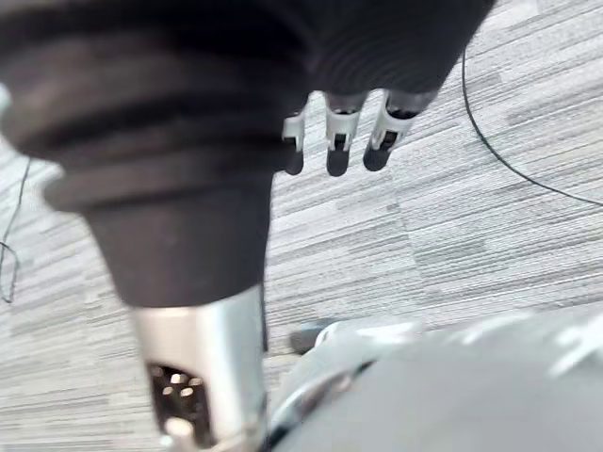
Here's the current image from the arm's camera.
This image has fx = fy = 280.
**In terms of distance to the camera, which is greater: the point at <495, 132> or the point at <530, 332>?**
The point at <495, 132>.

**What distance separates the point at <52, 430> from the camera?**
34.4 in.

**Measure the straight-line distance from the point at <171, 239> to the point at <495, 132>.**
26.7 in.

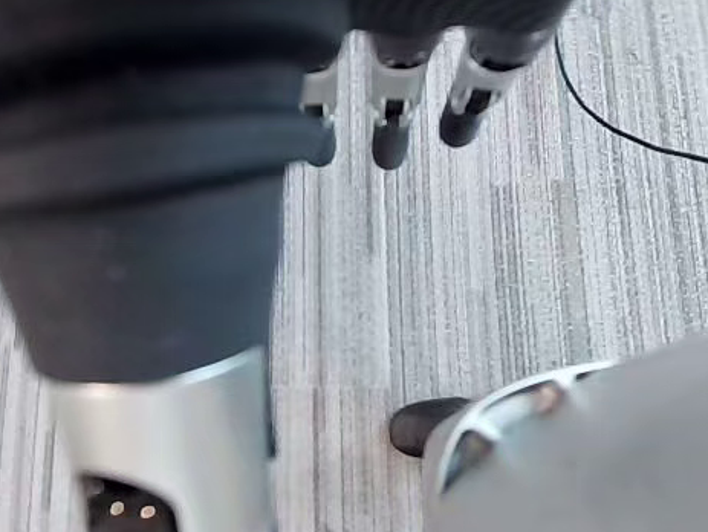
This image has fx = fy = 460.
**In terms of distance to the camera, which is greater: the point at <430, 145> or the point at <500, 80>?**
The point at <430, 145>.

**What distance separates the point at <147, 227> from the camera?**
2.3 in.

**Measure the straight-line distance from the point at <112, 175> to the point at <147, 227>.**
0.3 in.

